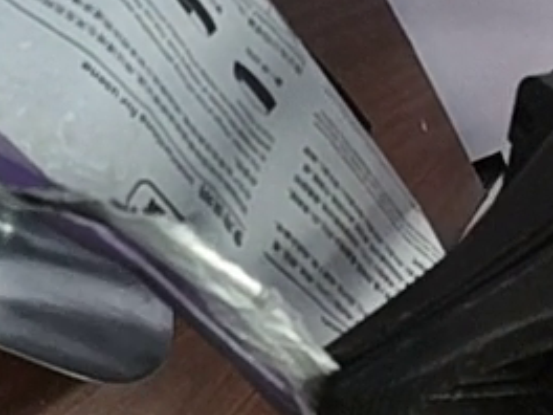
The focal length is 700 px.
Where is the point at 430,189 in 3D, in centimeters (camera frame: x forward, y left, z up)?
(64.0, -14.2, 1.5)

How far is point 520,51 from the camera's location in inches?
28.20

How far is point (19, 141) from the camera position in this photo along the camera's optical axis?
0.12 metres

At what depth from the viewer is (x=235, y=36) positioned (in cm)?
19.5

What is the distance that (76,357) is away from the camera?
267mm

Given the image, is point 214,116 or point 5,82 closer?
point 5,82

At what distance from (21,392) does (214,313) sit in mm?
224

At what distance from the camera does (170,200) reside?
15.2 cm

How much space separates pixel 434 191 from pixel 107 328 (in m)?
0.43

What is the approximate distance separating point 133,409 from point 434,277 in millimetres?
249

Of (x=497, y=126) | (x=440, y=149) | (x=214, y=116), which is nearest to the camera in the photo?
(x=214, y=116)

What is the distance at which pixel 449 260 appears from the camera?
0.405 feet

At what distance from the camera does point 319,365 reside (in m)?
0.11

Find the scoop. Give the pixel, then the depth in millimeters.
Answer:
[30,286], 264 millimeters

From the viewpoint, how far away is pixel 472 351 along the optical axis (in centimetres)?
11.1

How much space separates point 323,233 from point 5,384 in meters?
0.17

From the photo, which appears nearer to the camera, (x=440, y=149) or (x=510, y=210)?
(x=510, y=210)

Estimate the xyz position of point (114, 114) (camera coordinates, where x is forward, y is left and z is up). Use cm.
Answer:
(14.4, 3.4, 1.9)
